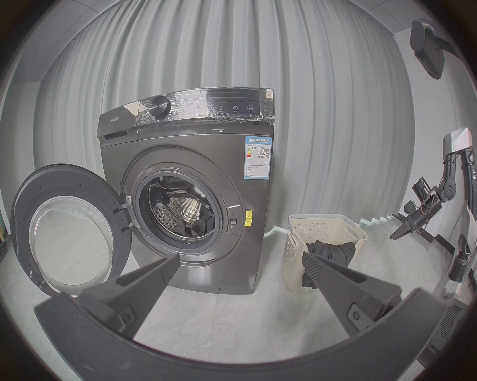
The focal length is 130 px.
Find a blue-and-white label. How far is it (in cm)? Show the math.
Location: (258, 157)
Endpoints: (257, 179), (259, 136)
Apparent size = √((259 - 257)² + (179 - 136)²) = 43 px
Actual size ≈ 11.0 cm
Depth = focal length × actual size / apparent size = 130 × 11.0 / 43 = 33.3 cm
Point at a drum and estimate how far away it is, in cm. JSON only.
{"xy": [183, 211], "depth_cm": 71.0}
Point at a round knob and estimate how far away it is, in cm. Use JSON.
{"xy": [160, 106], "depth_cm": 26.2}
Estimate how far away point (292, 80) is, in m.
0.705
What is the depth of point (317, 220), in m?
0.659
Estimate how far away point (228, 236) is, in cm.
41.2
